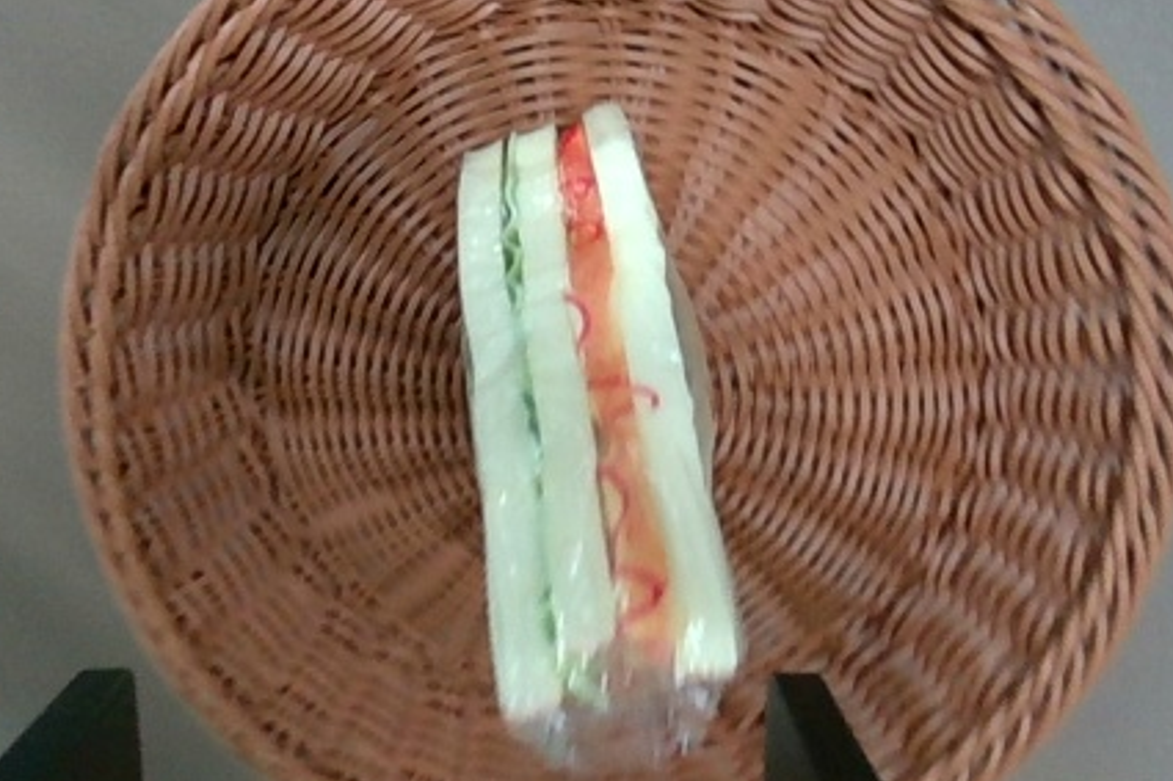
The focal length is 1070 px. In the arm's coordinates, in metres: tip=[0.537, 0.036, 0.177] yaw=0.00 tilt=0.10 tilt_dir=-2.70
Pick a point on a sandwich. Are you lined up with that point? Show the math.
Sandwich: at (594, 437)
Where the gripper would land: (510, 523)
Offset right in the image ≈ 0.018 m
Offset up in the image ≈ 0.017 m
Image right, in the arm's axes = (cos(yaw), sin(yaw)) = (cos(0.00), sin(0.00)) = (1.000, 0.000)
Image up, in the arm's axes = (-sin(yaw), cos(yaw)) = (0.000, 1.000)
Move = offset right × image right + offset up × image up = 0.018 × (1.000, 0.000) + 0.017 × (0.000, 1.000) = (0.018, 0.017) m
New position = tip + move = (0.537, 0.036) + (0.018, 0.017) = (0.555, 0.053) m
Distance to move = √(0.018² + 0.017²) = 0.025 m
Lined up (within 0.02 m)? 0.025 ≥ 0.02, so no
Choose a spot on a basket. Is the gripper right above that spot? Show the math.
Basket: at (313, 139)
Where the gripper would land: (510, 523)
Offset right in the image ≈ -0.067 m
Offset up in the image ≈ 0.080 m
Image right, in the arm's axes = (cos(yaw), sin(yaw)) = (cos(0.00), sin(0.00)) = (1.000, 0.000)
Image up, in the arm's axes = (-sin(yaw), cos(yaw)) = (0.000, 1.000)
Move = offset right × image right + offset up × image up = -0.067 × (1.000, 0.000) + 0.080 × (0.000, 1.000) = (-0.067, 0.080) m
New position = tip + move = (0.537, 0.036) + (-0.067, 0.080) = (0.470, 0.116) m
Distance to move = √((-0.067)² + 0.080²) = 0.104 m
Lined up (within 0.02 m)? 0.104 ≥ 0.02, so no
